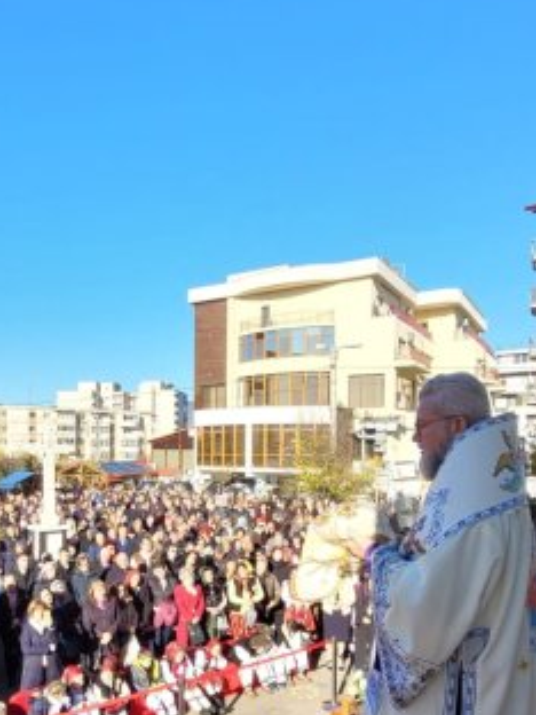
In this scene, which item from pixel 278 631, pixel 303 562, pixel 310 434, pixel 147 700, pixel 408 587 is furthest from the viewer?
pixel 310 434

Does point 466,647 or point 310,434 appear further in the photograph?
point 310,434

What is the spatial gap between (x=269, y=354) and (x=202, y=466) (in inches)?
336

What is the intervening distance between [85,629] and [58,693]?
6.43ft

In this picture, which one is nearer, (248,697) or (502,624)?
(502,624)

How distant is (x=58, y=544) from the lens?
45.2 ft

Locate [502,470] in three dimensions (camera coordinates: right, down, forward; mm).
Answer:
(814, 419, 2432)

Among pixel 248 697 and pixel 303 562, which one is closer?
pixel 303 562

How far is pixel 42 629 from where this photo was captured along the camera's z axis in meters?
6.82

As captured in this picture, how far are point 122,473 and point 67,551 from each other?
3544 centimetres

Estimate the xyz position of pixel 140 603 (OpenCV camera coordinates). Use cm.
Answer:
(-196, 383, 975)

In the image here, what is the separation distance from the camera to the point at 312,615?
400 inches

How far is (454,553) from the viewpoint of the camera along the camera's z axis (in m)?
2.26

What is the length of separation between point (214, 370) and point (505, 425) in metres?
45.4

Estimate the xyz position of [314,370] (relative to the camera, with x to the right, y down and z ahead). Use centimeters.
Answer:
(272, 113, 4232)

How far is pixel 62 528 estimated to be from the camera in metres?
14.7

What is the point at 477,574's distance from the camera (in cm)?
224

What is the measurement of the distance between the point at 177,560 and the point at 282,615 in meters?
3.11

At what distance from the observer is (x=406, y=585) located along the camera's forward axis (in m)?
2.27

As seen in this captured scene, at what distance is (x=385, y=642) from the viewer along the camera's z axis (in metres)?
2.36

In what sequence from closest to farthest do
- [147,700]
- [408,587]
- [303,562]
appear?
[408,587], [303,562], [147,700]

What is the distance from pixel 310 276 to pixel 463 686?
42355 mm

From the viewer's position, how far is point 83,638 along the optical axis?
853 centimetres
